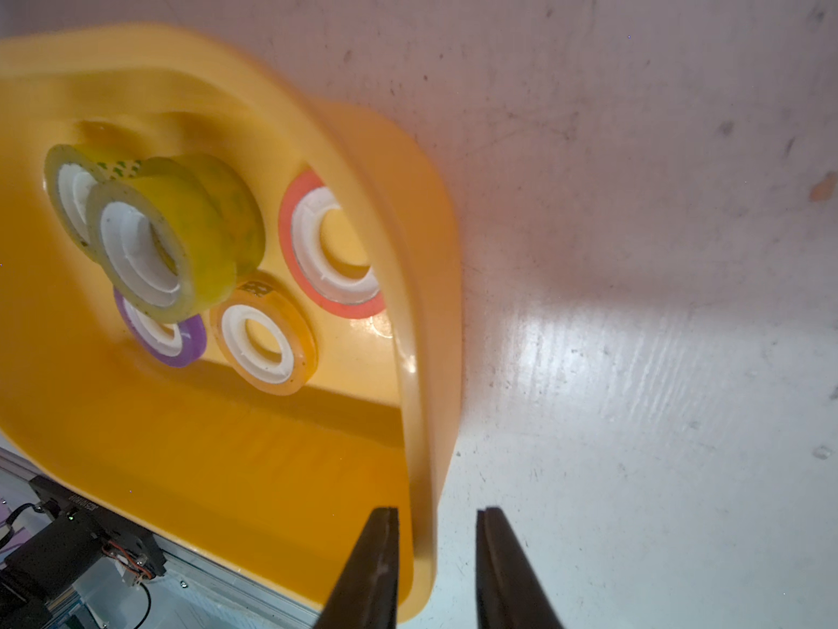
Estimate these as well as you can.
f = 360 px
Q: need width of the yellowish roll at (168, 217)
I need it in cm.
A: ~5cm.
